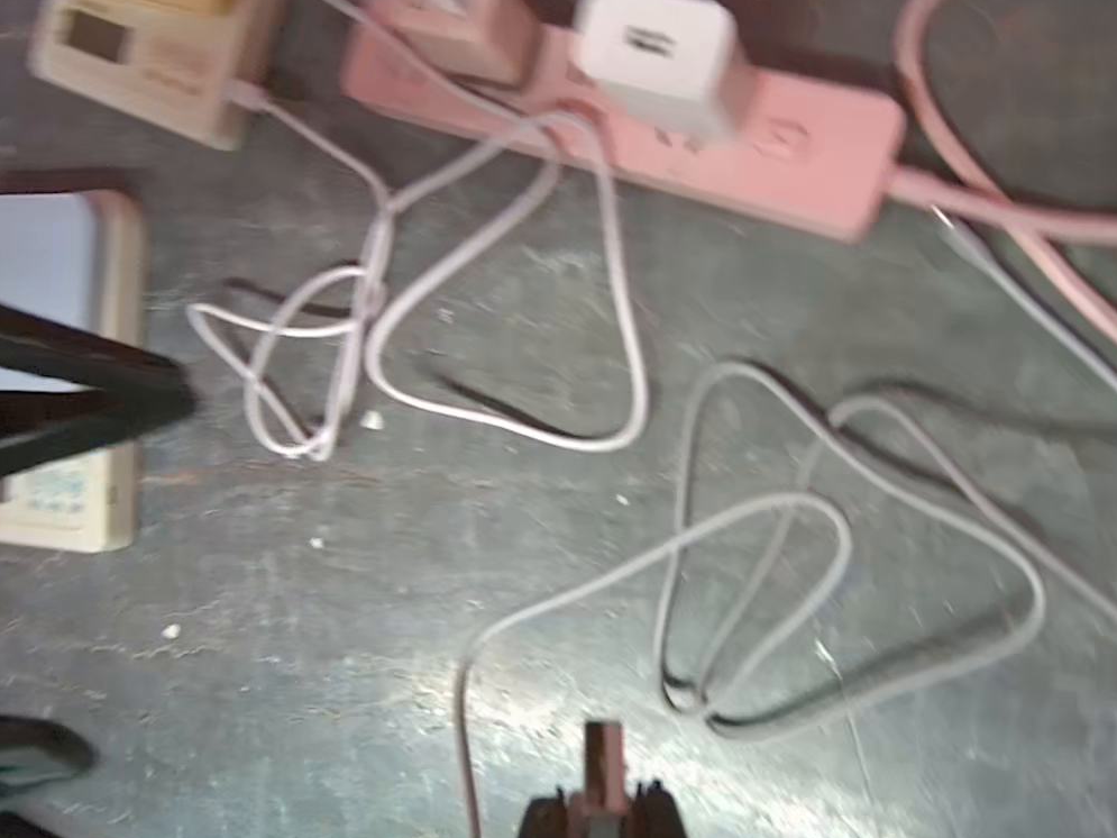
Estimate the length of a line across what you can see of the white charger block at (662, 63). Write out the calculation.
Actual size ≈ 5.0 cm
Edge pixels: (576, 46), (734, 78)
Apparent size = sqrt((734 - 576)^2 + (78 - 46)^2) = 161 px
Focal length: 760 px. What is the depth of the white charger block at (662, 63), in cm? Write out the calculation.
Distance = focal length * actual size / apparent size = 760 * 5.0 / 161 = 23.6 cm
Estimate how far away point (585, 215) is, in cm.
32.7
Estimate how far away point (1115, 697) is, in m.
0.26
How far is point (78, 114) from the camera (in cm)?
42.4
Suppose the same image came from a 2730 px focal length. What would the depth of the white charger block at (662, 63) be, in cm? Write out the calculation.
Distance = focal length * actual size / apparent size = 2730 * 5.0 / 161 = 84.8 cm
